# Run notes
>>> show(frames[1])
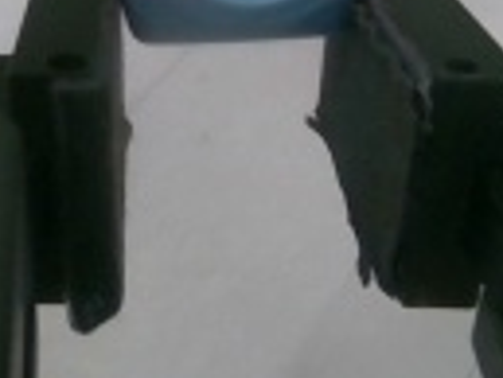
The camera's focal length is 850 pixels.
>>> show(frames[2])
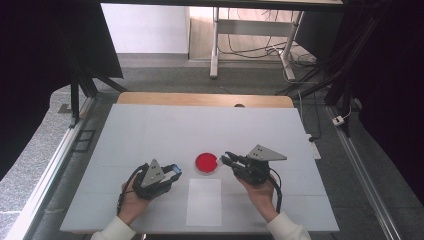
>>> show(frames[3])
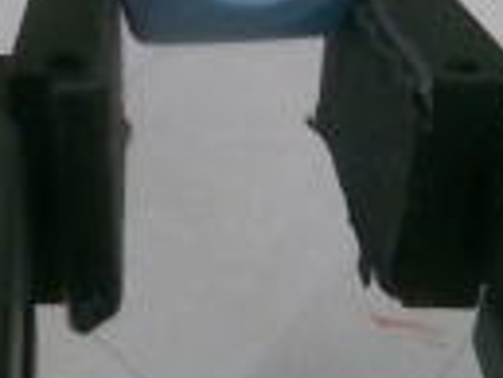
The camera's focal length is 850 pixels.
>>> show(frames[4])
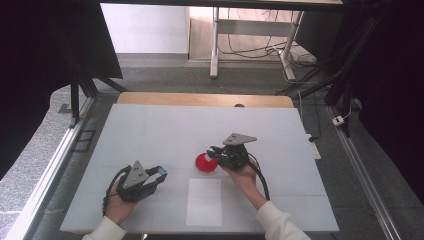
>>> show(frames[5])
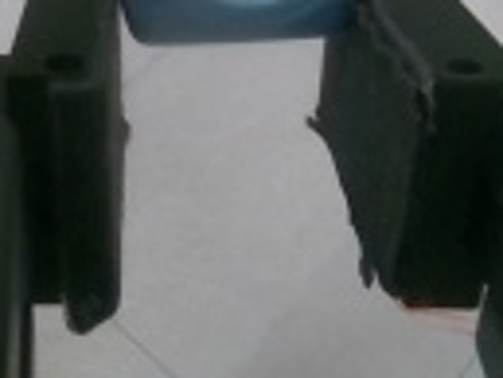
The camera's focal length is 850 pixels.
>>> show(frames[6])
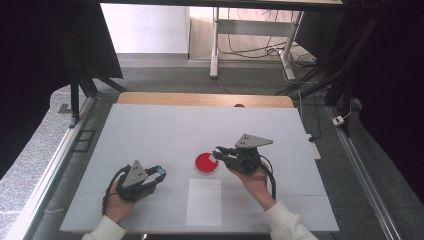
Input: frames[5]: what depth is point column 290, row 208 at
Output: 174 mm
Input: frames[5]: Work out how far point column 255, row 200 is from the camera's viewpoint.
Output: 175 mm
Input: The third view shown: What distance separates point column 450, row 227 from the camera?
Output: 90 mm
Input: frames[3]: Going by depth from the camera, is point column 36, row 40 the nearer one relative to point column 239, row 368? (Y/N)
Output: Y
